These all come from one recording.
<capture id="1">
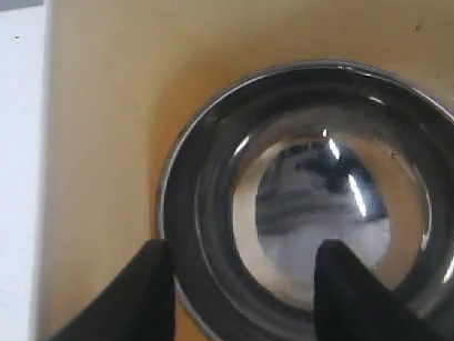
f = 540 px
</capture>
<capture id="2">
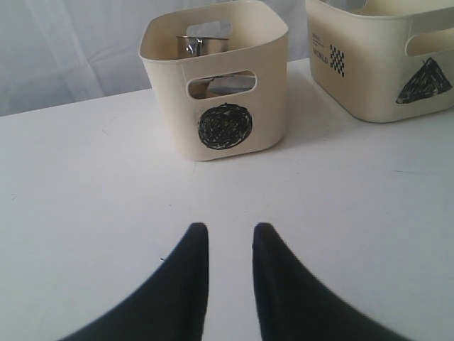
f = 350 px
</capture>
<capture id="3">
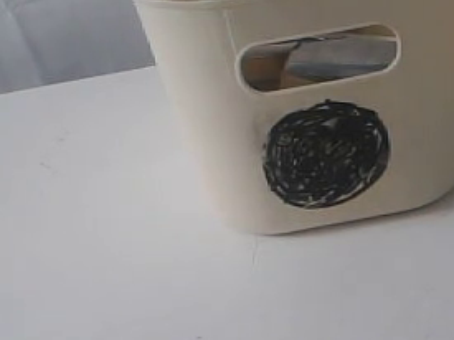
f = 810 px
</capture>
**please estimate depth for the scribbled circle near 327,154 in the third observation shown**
about 0.434 meters

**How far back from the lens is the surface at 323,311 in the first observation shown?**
about 0.110 meters

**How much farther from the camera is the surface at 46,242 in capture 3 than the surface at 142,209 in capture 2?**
0.096 meters

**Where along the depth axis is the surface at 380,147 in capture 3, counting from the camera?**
about 0.433 meters

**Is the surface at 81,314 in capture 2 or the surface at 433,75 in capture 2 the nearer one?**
the surface at 81,314 in capture 2

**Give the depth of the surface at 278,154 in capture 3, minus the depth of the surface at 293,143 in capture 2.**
-0.068 meters

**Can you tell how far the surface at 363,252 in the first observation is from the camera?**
about 0.172 meters

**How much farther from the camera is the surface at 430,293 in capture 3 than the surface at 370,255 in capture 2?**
0.078 meters

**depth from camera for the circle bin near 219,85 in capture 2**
about 0.541 meters

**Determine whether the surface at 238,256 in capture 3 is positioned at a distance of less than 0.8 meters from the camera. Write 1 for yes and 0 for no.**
1

